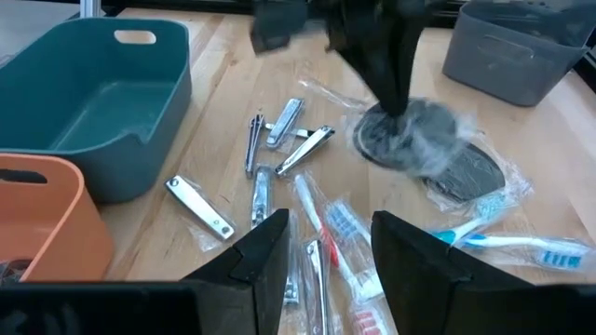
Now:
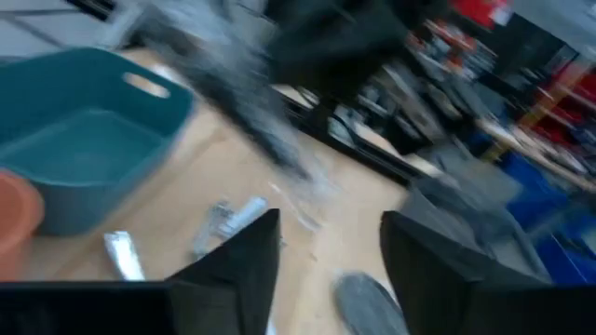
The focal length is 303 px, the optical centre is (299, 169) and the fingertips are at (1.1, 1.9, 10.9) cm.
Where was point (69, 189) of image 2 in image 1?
[103, 152]
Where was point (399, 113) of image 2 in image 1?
out of view
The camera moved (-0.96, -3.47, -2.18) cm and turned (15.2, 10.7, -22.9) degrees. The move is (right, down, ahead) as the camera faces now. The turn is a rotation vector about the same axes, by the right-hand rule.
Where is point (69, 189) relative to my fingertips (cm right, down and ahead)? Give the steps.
In image 1: (103, 152)
Lens distortion: small
Corrected for the turn = (103, 152) rotated by (-15.2, -10.7, 22.9) degrees = (26, 136)
Parallax in y = 136 - 189 = -53 px
Pixels from centre = 136 - 169 = -33 px
Depth = (focal length · move down - pixels from centre · move ahead) / parallax = (303 · (-3.47) - (-33) · (-2.18)) / (-53) = (-1051.41 - 71.94) / (-53) = -1123.35 / (-53) = 21.2 cm
Right of the camera ≈ -16.3 cm
Down from the camera ≈ 1.4 cm
Offset = (right, down, depth) - fingertips = (-16.3, 1.4, 21.2) - (1.1, 1.9, 10.9) = (-17.4, -0.5, 10.3) cm
Between the fingers? no
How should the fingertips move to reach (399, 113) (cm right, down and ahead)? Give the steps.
In image 1: out of view, so can't triangulate
Depth by eye ≈ 19.1 cm
Right of the camera = (x - centre x) · depth / focal length = (399 - 299) · 19.1 / 303 = 6.3 cm
Down from the camera = (y - centre y) · depth / focal length = (113 - 169) · 19.1 / 303 = -3.5 cm
Offset = (right, down, depth) - fingertips = (6.3, -3.5, 19.1) - (1.1, 1.9, 10.9) = (5.2, -5.4, 8.2) cm
Between the fingers? no
